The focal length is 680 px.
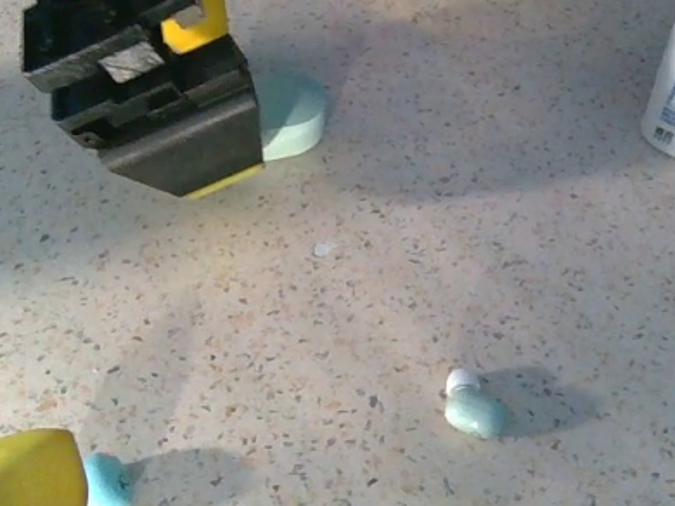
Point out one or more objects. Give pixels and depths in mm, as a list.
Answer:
- case (293, 118): 322 mm

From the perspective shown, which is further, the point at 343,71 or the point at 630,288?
the point at 343,71

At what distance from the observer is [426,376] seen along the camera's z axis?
262 mm

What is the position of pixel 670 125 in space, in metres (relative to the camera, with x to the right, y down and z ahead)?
(0.166, -0.063, 0.319)

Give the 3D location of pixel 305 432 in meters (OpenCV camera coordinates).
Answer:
(-0.011, 0.064, 0.249)

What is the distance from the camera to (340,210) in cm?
31.0

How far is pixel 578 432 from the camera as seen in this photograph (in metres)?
0.25

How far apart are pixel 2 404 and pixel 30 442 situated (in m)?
0.18

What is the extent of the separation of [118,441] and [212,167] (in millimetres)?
109

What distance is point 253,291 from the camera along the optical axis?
28.4 centimetres

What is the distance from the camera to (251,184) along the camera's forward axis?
12.55 inches

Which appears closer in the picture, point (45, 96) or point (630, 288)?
point (630, 288)

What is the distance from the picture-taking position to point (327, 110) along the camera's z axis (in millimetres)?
350

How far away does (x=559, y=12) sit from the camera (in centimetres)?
40.7

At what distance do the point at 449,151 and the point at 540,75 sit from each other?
86 mm

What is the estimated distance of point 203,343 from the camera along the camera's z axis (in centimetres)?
27.0

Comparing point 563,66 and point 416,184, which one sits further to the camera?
point 563,66

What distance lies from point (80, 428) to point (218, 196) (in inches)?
4.48
